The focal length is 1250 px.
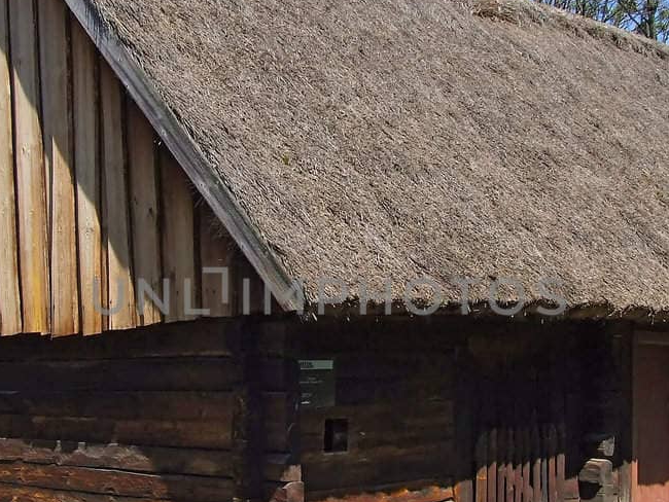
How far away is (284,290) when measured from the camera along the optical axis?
6.98m

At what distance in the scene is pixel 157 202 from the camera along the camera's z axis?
8178 millimetres

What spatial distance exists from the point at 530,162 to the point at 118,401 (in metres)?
3.96

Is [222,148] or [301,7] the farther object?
[301,7]

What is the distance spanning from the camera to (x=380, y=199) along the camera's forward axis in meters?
8.35

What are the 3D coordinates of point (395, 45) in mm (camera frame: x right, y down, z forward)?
(536, -1795, 11006)

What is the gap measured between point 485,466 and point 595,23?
807 centimetres

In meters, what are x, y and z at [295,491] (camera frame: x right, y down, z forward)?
(-0.24, 1.51, 7.79)

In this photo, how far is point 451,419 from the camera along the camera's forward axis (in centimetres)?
910

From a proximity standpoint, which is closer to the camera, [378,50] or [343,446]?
[343,446]

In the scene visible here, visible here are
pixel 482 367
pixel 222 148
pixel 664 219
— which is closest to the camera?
pixel 222 148

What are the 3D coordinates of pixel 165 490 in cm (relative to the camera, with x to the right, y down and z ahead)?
(-117, 166, 861)

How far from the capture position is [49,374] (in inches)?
378

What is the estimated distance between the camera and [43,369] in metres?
9.65

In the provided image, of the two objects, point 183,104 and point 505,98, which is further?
point 505,98

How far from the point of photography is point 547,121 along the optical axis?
11591 mm

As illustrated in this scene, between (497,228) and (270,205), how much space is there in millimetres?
2121

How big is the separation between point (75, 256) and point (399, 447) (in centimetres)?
265

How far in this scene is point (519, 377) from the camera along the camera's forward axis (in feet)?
31.9

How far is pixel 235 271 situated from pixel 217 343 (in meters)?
0.70

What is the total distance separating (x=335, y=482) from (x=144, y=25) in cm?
333

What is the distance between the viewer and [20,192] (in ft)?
30.7

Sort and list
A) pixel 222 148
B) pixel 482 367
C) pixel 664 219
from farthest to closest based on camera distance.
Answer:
pixel 664 219, pixel 482 367, pixel 222 148
